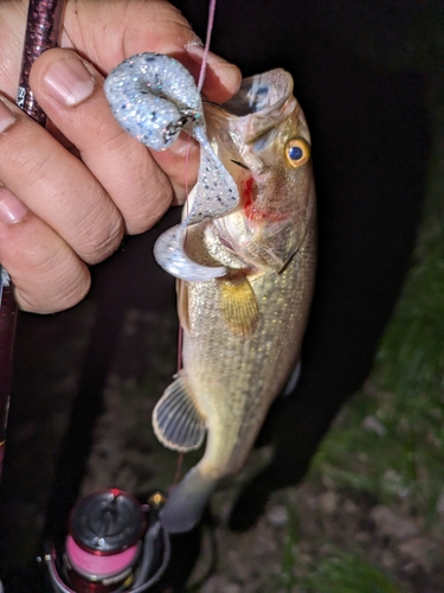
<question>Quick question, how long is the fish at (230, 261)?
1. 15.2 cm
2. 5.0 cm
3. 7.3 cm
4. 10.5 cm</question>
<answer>1. 15.2 cm</answer>
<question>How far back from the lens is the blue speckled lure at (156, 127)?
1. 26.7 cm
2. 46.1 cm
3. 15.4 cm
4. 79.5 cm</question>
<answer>3. 15.4 cm</answer>
